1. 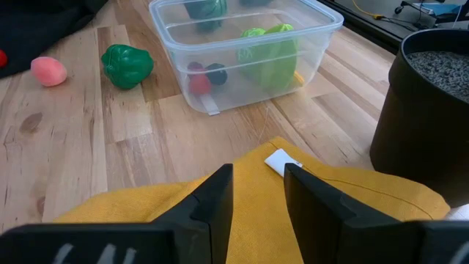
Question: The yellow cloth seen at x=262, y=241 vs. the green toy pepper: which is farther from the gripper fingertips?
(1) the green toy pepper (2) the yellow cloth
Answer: (1) the green toy pepper

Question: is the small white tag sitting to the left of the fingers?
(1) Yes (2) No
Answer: (2) No

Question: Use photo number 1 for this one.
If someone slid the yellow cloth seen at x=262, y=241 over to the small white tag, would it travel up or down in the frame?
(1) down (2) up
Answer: (2) up

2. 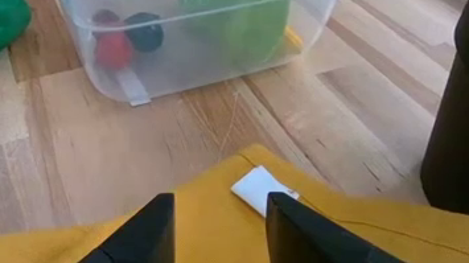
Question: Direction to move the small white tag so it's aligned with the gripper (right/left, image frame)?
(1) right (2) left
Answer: (2) left

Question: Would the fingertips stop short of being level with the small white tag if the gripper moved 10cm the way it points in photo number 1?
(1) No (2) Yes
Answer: (1) No

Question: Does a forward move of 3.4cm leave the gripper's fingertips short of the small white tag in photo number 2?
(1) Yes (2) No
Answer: (1) Yes

